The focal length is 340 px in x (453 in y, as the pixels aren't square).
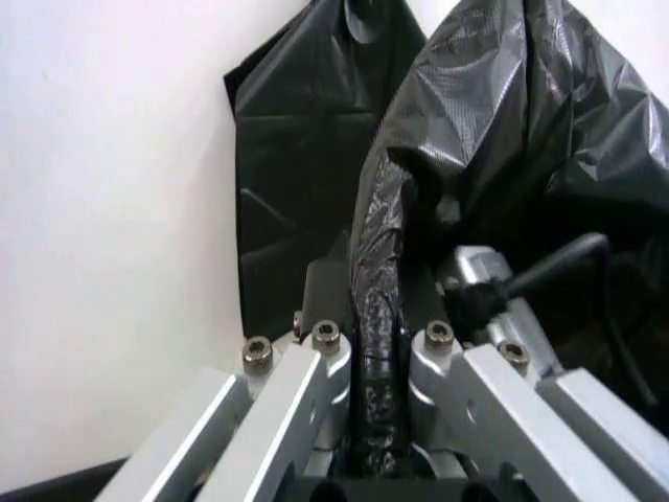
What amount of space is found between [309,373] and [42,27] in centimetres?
39.7

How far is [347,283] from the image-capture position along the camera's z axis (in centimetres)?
10.8

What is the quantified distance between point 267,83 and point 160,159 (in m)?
0.139

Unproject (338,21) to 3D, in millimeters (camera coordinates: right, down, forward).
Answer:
(6, -198, 384)

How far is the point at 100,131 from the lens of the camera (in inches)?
13.96

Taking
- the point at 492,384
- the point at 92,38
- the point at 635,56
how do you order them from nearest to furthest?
the point at 492,384
the point at 92,38
the point at 635,56

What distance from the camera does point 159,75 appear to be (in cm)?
35.7

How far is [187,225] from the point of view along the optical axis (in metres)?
0.421

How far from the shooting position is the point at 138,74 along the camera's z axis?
35.0 cm

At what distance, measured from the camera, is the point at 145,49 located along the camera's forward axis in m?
0.346

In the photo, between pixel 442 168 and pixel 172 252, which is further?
pixel 172 252

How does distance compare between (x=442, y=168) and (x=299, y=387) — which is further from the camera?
(x=442, y=168)

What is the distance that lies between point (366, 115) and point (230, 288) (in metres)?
0.254

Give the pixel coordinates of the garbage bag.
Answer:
[503, 137]

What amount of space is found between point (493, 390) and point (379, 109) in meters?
0.402

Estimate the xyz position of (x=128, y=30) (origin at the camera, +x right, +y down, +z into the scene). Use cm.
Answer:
(-20.5, -16.7, 33.5)

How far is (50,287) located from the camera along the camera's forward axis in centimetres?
38.6

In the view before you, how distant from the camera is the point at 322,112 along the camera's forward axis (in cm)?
40.7
